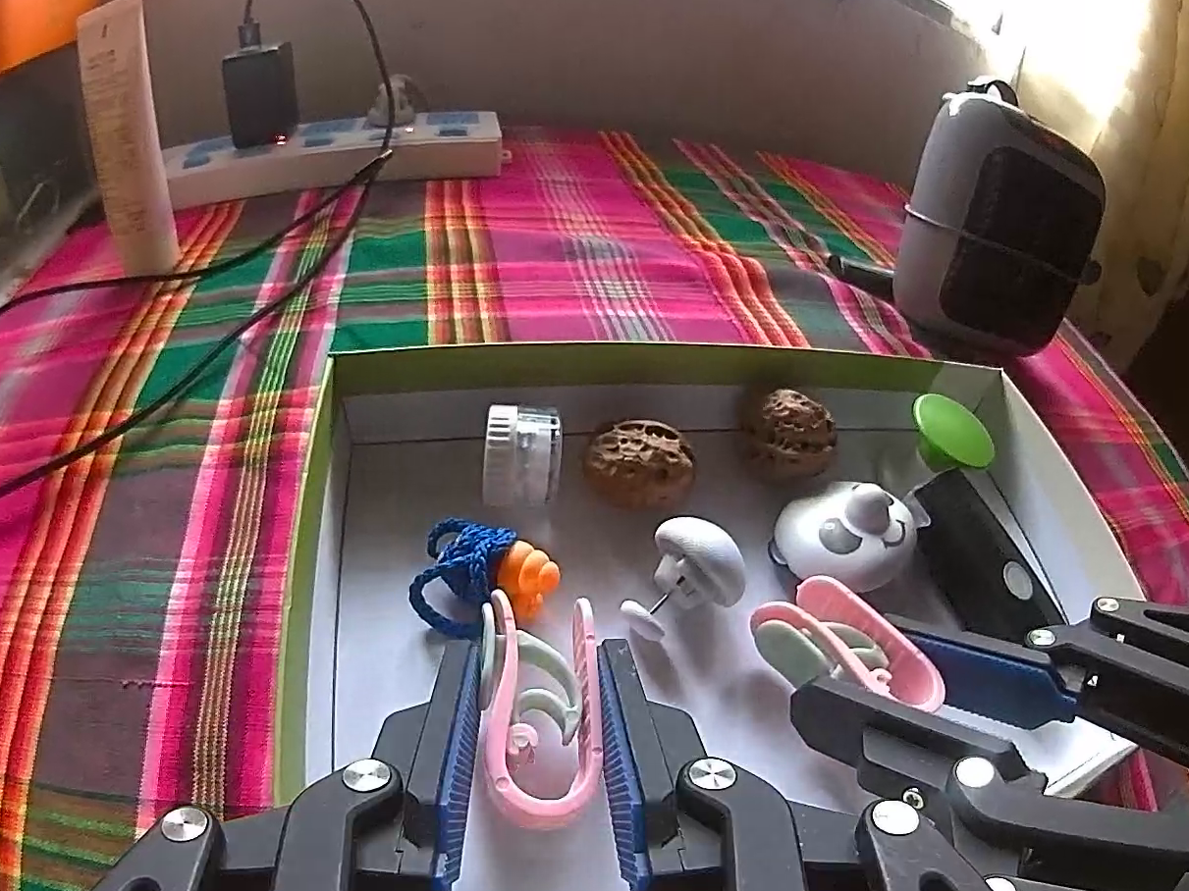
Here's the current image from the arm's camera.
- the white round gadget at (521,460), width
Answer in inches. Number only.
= 0.7
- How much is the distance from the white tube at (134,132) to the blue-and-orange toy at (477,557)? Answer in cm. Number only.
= 25.2
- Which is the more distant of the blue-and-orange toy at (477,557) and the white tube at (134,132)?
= white tube
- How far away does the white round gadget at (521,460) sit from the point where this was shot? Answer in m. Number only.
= 0.146
